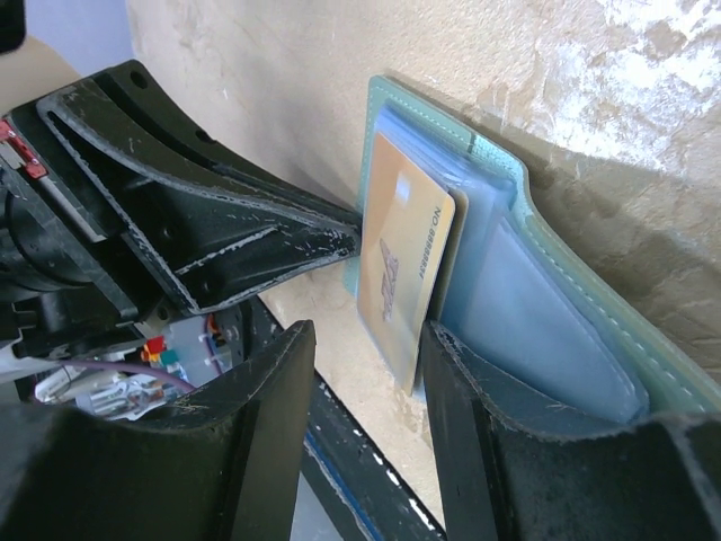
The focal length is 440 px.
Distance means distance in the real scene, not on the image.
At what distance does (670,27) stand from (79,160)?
17.9 centimetres

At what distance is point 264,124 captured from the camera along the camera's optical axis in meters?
0.261

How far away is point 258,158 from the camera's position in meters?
0.280

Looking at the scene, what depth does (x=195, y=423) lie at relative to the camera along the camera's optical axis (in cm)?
6.5

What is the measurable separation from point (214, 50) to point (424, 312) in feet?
0.838

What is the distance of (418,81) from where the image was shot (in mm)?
152

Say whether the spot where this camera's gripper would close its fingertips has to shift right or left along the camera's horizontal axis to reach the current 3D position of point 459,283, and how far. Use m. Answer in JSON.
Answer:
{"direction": "right", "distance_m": 0.028}

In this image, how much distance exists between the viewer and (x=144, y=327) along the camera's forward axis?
18.3 cm

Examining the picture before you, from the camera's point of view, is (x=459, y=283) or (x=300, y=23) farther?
(x=300, y=23)

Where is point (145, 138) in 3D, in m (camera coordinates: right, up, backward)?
(-0.085, 0.053, -0.166)

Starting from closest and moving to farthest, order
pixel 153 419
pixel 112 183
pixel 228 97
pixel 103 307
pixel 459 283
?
1. pixel 153 419
2. pixel 459 283
3. pixel 112 183
4. pixel 228 97
5. pixel 103 307

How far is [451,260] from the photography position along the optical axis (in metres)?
0.133

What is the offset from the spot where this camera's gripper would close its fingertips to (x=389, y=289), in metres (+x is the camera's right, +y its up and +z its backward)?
(0.009, 0.014, -0.013)

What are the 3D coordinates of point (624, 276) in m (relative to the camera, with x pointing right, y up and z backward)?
(0.065, 0.000, -0.111)

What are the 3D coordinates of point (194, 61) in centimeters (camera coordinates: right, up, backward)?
(-13.3, 16.4, -33.3)

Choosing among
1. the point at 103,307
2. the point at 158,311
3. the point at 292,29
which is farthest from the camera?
the point at 103,307

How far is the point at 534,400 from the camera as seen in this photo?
8.4 centimetres

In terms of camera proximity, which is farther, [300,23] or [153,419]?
[300,23]

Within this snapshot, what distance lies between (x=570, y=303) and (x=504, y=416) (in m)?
0.044

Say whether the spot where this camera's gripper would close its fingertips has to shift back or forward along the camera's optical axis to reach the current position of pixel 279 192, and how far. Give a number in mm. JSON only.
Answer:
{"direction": "forward", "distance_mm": 33}

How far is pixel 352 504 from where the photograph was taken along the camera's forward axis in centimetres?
28.4

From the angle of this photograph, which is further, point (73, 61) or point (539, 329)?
point (73, 61)

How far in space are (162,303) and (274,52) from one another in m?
0.139

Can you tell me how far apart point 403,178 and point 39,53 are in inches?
6.00

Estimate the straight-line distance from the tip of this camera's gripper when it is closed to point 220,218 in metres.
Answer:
0.080

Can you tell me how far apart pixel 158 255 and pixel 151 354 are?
667 mm

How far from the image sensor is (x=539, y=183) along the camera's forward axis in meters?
0.124
